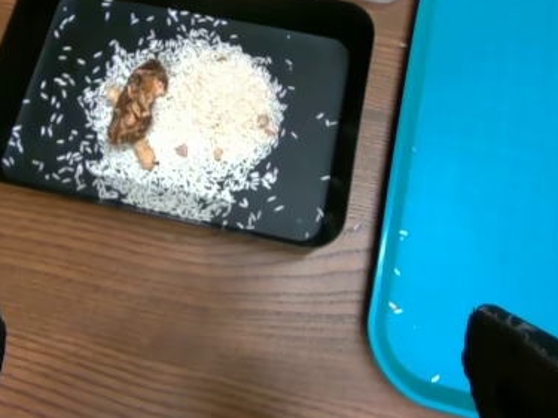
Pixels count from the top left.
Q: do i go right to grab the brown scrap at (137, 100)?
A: no
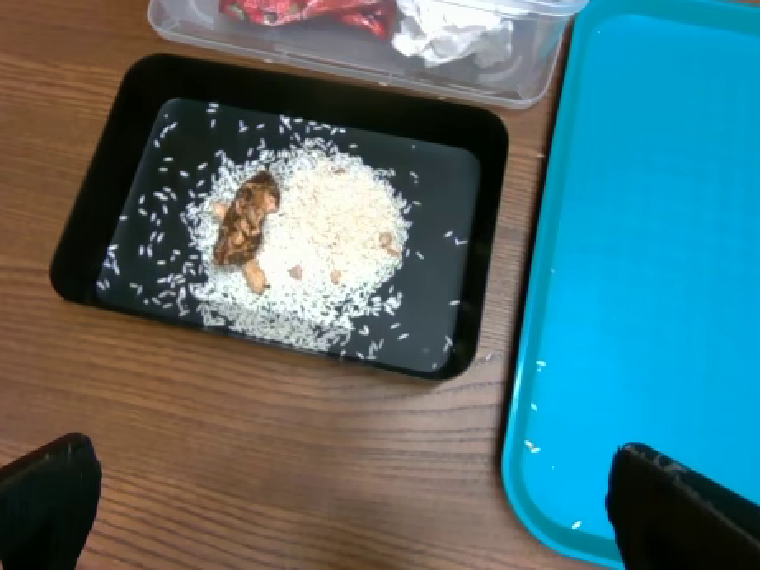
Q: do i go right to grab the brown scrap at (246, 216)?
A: no
